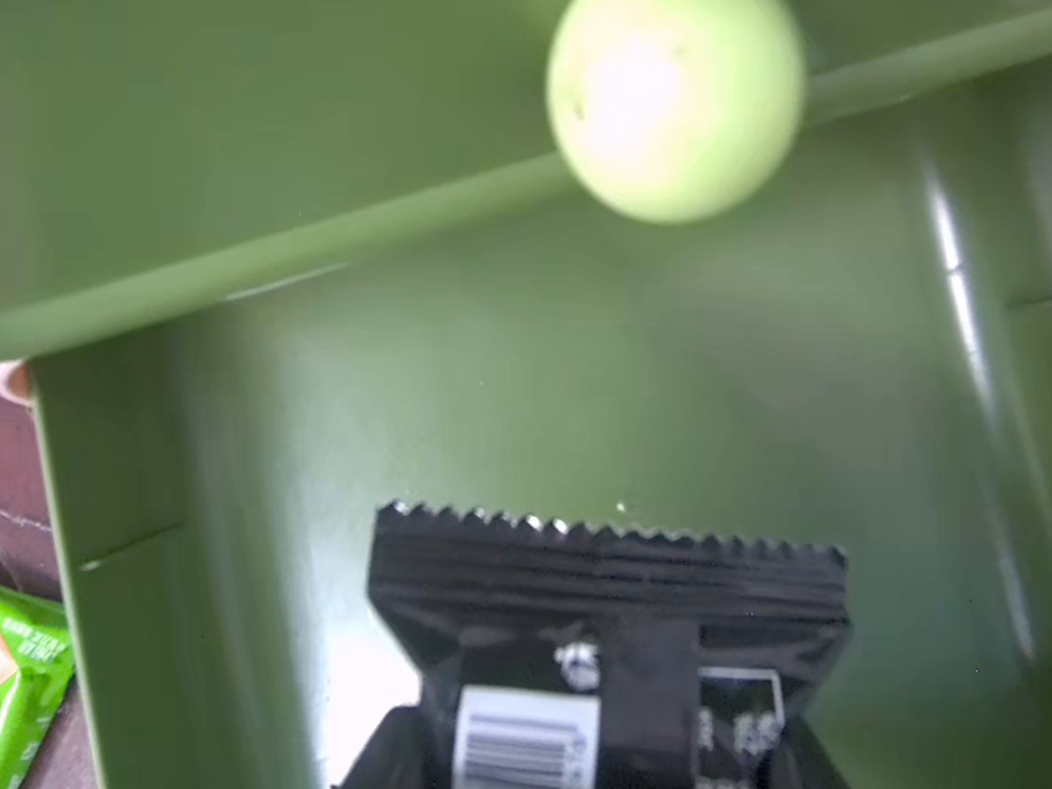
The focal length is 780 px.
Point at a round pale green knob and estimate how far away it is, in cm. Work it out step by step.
Pixel: (678, 61)
Edge pixels: (548, 108), (802, 57)
Apparent size = √((802 − 548)² + (108 − 57)²) = 259 px
Actual size ≈ 2.3 cm
Depth = focal length × actual size / apparent size = 780 × 2.3 / 259 = 6.9 cm
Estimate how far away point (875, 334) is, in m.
0.18
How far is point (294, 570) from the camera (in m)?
0.17
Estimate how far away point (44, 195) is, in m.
0.07
